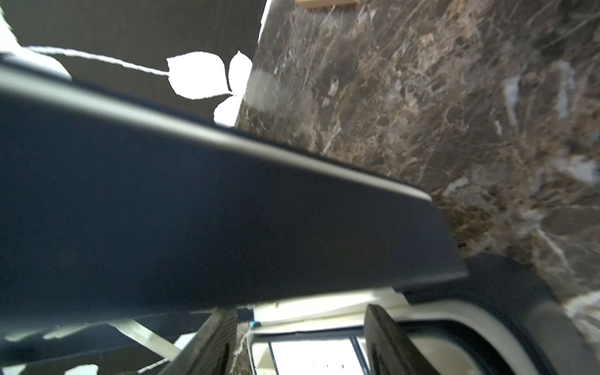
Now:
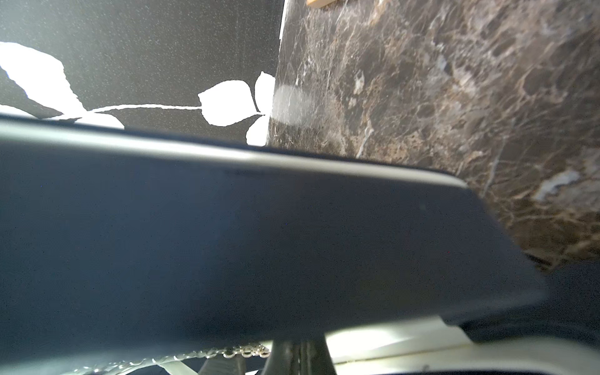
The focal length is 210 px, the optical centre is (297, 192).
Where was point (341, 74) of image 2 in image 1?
[319, 74]
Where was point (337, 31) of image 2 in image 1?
[320, 34]
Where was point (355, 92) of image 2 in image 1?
[330, 93]
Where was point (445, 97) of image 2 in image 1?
[398, 113]
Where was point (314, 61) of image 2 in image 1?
[295, 56]
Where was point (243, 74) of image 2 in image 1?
[218, 49]
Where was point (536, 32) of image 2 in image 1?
[457, 80]
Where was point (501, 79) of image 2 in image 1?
[434, 108]
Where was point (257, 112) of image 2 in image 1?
[228, 91]
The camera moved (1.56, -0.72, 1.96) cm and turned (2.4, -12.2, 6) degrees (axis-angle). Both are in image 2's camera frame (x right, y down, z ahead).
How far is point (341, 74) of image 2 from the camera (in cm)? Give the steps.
In image 1: (319, 74)
Lens distortion: small, but non-square pixels can throw off triangulation
Estimated depth ≈ 18.7 cm
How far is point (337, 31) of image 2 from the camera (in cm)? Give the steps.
In image 1: (320, 34)
Lens distortion: small, but non-square pixels can throw off triangulation
Estimated depth ≈ 18.3 cm
